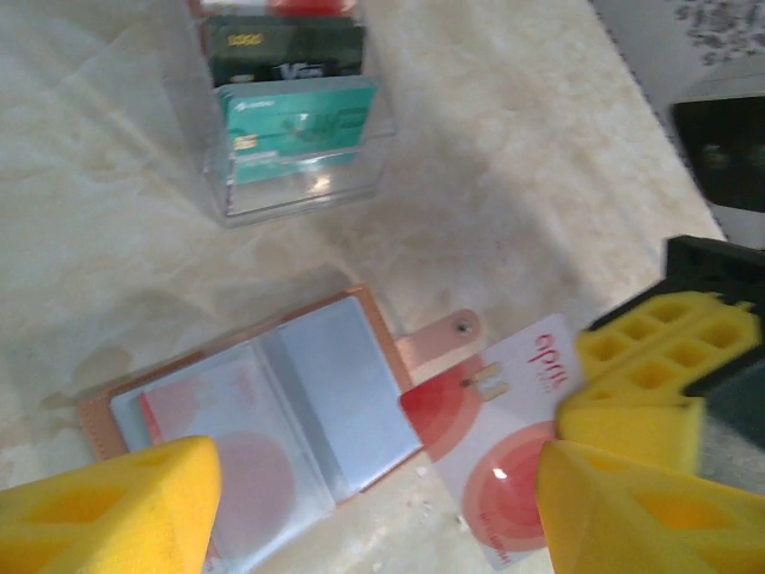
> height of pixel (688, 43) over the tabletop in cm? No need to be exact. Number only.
3
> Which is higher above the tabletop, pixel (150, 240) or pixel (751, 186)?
pixel (751, 186)
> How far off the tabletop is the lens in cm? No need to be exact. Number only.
25
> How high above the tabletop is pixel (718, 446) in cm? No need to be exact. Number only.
17
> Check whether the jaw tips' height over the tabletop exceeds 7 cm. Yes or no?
yes
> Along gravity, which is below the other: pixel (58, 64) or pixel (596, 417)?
pixel (58, 64)
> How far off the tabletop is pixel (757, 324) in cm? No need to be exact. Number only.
18
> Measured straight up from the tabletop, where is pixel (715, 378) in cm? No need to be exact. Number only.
18
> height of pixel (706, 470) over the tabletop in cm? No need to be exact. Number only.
17
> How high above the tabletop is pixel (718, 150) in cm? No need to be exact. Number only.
18
